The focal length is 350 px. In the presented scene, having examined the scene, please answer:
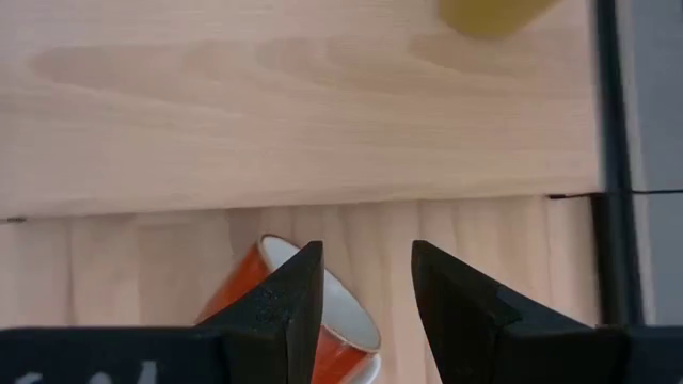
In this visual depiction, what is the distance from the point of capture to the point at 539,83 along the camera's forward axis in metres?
0.227

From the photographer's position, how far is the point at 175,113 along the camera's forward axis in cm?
21.7

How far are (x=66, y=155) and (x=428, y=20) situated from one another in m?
0.245

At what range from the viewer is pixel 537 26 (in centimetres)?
22.9

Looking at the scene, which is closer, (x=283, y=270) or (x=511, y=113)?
(x=283, y=270)

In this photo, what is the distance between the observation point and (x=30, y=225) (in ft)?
0.837

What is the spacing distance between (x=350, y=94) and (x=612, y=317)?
256 mm

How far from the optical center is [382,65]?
0.730 feet

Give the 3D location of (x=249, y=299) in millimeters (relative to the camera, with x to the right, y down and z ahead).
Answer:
(-17, 21, 68)

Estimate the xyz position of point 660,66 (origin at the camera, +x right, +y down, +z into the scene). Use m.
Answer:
(0.247, -0.097, 0.264)

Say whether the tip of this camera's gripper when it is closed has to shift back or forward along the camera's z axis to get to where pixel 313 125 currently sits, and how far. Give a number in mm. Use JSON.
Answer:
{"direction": "forward", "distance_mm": 111}

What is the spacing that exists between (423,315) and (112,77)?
0.231 meters

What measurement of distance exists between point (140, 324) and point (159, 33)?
205 millimetres

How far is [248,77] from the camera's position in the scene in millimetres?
219

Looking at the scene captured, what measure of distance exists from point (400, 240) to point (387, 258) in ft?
0.055

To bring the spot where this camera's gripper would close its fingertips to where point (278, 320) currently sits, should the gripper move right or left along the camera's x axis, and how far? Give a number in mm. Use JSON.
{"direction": "left", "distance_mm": 21}

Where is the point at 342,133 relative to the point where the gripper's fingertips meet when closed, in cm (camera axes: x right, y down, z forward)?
(-0.8, -5.6, 11.1)

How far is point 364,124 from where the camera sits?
22.1 centimetres

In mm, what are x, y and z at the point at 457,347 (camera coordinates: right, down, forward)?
(26, 34, 75)

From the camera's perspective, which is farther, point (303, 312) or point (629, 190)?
point (629, 190)

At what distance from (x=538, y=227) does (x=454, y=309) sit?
9.06 inches

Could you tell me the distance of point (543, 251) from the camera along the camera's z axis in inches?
10.51

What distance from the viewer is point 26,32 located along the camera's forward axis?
215mm

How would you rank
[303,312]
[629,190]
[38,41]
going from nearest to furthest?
[303,312]
[38,41]
[629,190]

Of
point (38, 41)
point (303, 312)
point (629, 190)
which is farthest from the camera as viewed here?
point (629, 190)

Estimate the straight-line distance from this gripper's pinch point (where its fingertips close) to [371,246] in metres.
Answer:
0.156
